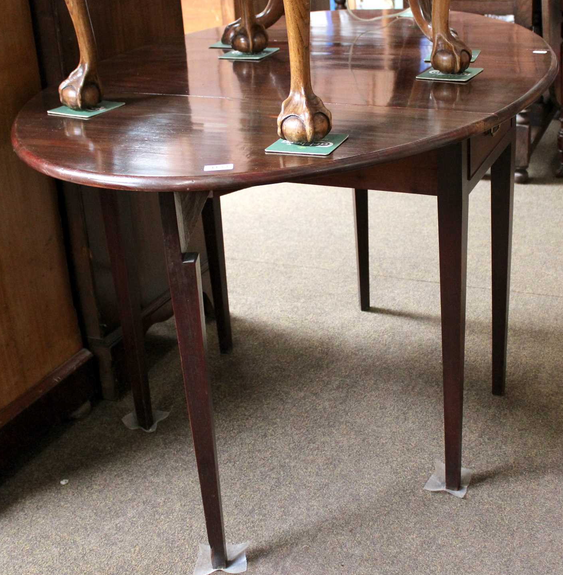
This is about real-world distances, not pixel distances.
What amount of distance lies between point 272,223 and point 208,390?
157 cm

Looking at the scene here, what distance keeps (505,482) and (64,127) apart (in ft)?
3.27

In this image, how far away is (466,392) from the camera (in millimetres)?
1631

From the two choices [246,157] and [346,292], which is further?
[346,292]

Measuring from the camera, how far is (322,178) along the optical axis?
1.24 meters

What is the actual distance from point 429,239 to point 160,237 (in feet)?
3.27

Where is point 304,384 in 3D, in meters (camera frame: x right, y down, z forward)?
(0.05, 0.23, 1.70)

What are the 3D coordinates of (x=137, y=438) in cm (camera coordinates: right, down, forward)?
(-31, 32, 156)

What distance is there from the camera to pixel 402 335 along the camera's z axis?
1.87 meters

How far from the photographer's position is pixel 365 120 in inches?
40.5

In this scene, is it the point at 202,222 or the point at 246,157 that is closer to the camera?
the point at 246,157

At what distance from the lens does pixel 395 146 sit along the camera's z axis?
918 millimetres

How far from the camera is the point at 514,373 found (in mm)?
1683

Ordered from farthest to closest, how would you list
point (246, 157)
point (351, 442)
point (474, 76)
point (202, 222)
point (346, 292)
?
point (346, 292) > point (202, 222) > point (351, 442) > point (474, 76) > point (246, 157)

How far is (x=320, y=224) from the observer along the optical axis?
257cm

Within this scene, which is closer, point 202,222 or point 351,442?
point 351,442

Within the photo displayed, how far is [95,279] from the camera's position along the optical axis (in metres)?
1.57

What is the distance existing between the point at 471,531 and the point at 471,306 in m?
0.82

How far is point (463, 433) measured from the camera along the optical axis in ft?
4.94

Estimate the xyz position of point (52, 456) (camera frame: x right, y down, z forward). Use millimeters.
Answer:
(-476, 351, 1514)

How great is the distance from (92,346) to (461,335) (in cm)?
83

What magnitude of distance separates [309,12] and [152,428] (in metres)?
0.98

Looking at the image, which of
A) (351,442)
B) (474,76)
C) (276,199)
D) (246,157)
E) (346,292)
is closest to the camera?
(246,157)
